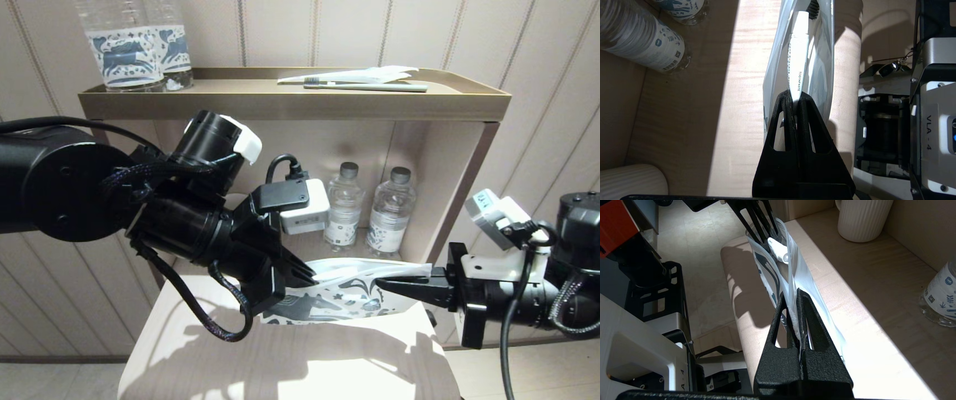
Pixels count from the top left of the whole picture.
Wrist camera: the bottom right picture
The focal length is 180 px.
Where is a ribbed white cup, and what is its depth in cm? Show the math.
Location: (863, 219)
Edges: (838, 221), (885, 221)
Size in the image = 885 - 838 = 47 px
Physical size ~ 8.9 cm
Depth = focal length * physical size / size in the image = 180 * 8.9 / 47 = 34.1 cm
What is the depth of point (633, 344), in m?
0.258
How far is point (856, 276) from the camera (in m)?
0.327
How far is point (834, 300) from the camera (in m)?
0.305
